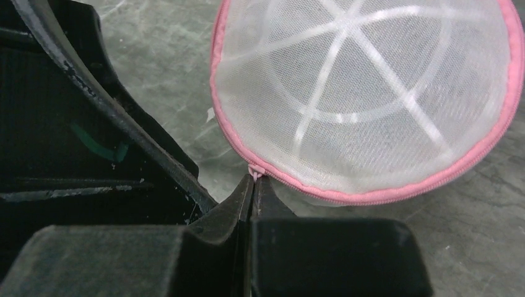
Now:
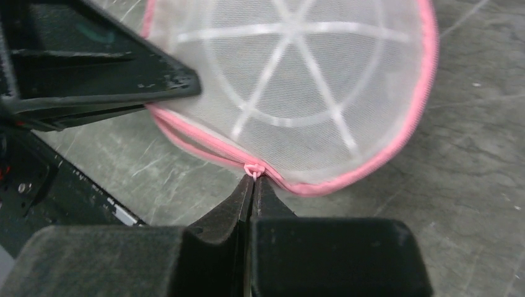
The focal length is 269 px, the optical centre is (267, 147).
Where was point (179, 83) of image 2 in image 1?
moved
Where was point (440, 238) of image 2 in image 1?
[453, 262]
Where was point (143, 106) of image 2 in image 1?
moved
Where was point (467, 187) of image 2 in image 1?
[485, 216]
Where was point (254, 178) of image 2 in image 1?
on the gripper
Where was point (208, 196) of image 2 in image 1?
[219, 189]
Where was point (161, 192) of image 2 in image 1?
hidden
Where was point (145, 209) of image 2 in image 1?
hidden
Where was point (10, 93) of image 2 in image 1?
moved
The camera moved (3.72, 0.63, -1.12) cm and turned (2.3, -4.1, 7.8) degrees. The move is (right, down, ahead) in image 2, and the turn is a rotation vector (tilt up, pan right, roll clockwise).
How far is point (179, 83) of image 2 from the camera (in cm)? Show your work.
In image 1: it moved, so can't triangulate
Estimated depth: about 14.6 cm
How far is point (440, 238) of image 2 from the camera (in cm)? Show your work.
In image 1: (453, 262)
Lens distortion: small
With the camera's turn undone = (453, 262) rotated by (-2.3, 4.1, -7.8) degrees = (503, 252)
Shift in x = 503 - 440 = 63 px
Pixels from centre = 503 - 267 = 236 px
Depth = (focal length * move right - pixels from centre * move ahead) / shift = (269 * 3.72 - 236 * (-1.12)) / 63 = (1000.68 - (-264.32)) / 63 = 1265 / 63 = 20.1 cm
